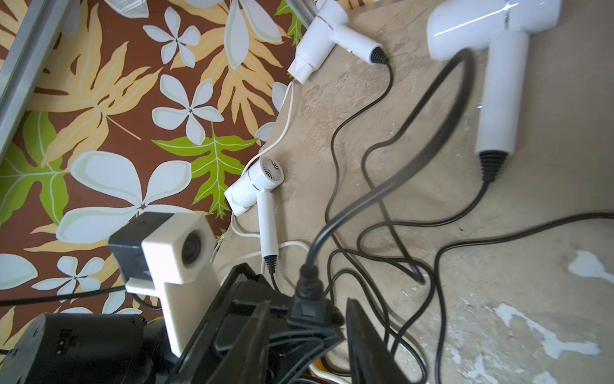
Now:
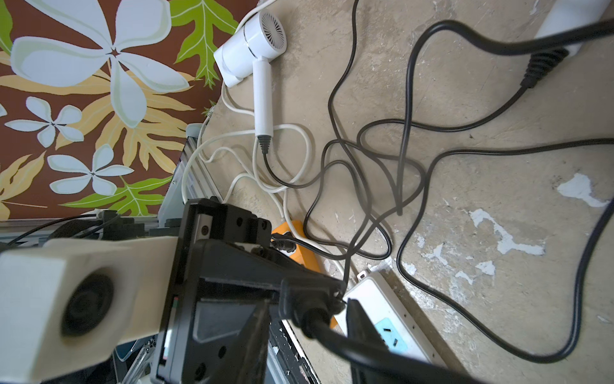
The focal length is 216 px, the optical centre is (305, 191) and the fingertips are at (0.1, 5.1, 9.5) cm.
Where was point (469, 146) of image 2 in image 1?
[463, 238]
